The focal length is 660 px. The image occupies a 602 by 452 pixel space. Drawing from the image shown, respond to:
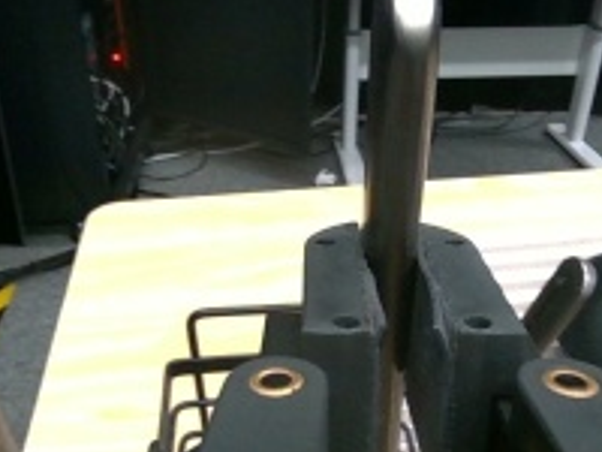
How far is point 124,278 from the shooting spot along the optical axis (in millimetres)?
463

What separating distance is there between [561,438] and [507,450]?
0.014m

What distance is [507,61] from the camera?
6.310 ft

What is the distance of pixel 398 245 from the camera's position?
96mm

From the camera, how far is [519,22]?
6.524 feet

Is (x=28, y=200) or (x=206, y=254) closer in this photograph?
(x=206, y=254)

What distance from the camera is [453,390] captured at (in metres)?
0.078

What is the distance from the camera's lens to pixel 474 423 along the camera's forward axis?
7.9 centimetres

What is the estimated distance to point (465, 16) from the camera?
197.0 cm

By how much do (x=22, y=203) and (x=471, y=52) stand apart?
1.277 meters

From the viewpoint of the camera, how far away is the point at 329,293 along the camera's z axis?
0.087 m

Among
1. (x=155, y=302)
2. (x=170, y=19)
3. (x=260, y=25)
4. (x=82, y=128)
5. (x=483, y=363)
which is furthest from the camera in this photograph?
(x=170, y=19)

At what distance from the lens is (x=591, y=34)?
1.881 metres

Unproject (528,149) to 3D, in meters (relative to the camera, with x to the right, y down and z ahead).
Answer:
(0.722, -0.242, 2.053)

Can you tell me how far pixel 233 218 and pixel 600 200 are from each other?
311 mm

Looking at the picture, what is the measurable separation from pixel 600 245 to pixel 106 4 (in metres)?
1.655

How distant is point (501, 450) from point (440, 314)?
0.70 inches

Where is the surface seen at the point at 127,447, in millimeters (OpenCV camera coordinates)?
(-90, 115, 339)

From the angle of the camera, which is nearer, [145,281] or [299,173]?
[145,281]

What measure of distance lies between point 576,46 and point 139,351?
1.883 metres

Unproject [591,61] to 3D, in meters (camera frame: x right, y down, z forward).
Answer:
(0.858, -0.483, 1.908)

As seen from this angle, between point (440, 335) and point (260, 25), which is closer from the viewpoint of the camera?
point (440, 335)

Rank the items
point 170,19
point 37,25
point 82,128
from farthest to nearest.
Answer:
point 170,19, point 82,128, point 37,25
